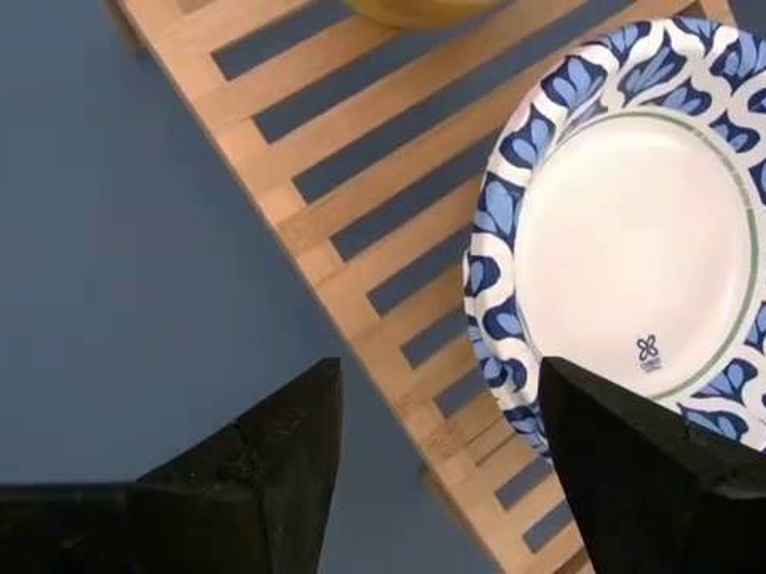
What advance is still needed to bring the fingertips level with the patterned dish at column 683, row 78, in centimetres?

13 centimetres.

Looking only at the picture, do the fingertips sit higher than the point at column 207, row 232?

No.

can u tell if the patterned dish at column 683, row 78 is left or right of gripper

Right.

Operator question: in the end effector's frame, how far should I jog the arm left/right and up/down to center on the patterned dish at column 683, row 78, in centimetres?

Right: 11 centimetres; up: 7 centimetres.

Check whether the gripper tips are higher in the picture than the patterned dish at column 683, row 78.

No.

